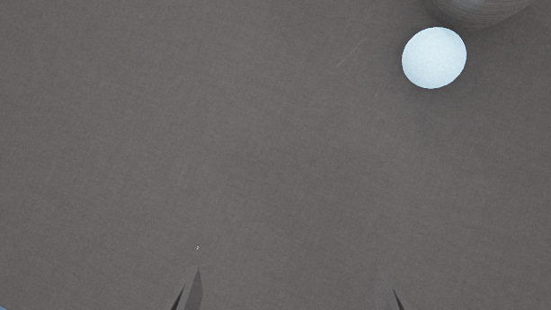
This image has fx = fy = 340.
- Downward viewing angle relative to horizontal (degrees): 77°
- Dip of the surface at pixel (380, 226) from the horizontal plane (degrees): 0°
